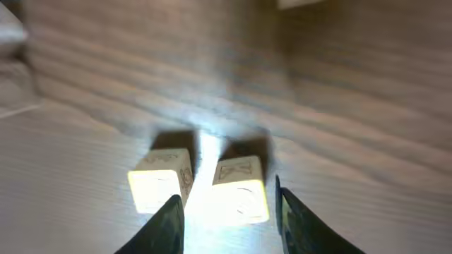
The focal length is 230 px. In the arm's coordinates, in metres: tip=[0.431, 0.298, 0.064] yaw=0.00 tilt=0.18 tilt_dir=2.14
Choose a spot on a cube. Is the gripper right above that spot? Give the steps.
Cube: pixel (237, 202)
Going straight down, the gripper lands at: (233, 149)
Offset right in the image ≈ 0.005 m
Offset up in the image ≈ -0.021 m
Image right, in the arm's axes = (cos(yaw), sin(yaw)) = (cos(0.00), sin(0.00)) = (1.000, 0.000)
Image up, in the arm's axes = (-sin(yaw), cos(yaw)) = (0.000, 1.000)
Move = offset right × image right + offset up × image up = 0.005 × (1.000, 0.000) + (-0.021) × (0.000, 1.000) = (0.005, -0.021) m
New position = tip + move = (0.431, 0.298) + (0.005, -0.021) = (0.436, 0.277) m
Distance to move = √(0.005² + (-0.021)²) = 0.022 m
Lined up (within 0.02 m)? 0.022 ≥ 0.02, so no
